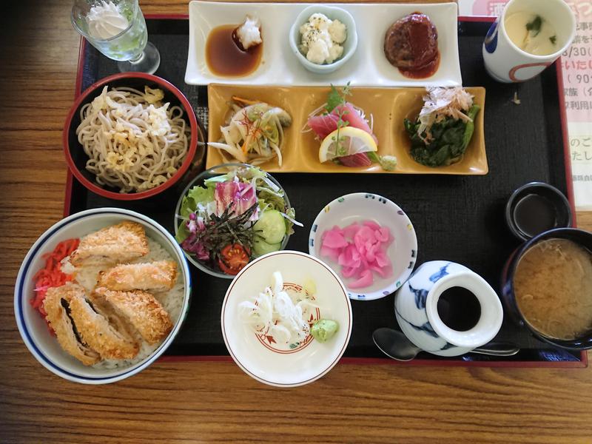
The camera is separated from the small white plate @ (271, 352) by 39.0cm.
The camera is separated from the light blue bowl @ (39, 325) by 38.9cm.
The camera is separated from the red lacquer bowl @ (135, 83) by 44.9cm.
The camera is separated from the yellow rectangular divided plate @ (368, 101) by 48.9cm.
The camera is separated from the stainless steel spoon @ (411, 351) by 42.0cm.
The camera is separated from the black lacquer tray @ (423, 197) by 47.1cm.
